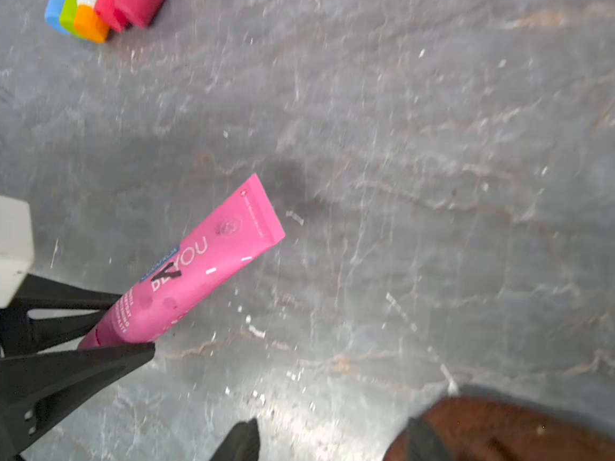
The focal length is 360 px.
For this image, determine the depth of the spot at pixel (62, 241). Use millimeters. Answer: 356
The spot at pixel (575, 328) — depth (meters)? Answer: 0.155
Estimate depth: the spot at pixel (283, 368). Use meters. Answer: 0.222
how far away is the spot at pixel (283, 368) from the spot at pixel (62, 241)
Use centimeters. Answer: 26.3
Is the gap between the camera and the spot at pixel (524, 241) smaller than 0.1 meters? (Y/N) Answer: N
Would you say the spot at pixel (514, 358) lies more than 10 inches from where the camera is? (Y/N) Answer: N
